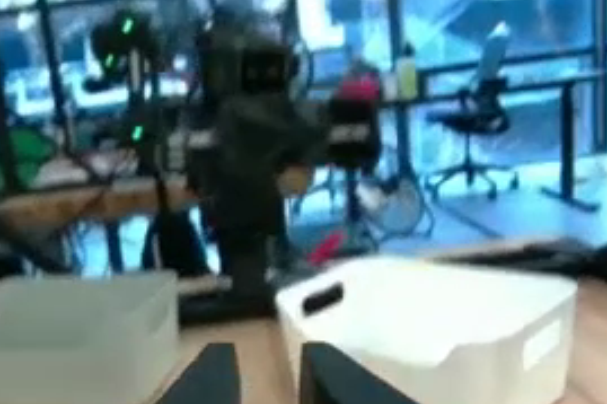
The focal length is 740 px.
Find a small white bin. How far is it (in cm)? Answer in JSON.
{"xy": [484, 375], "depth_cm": 45.8}
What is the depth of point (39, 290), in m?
0.713
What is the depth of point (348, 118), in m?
0.617
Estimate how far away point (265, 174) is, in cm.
58.5
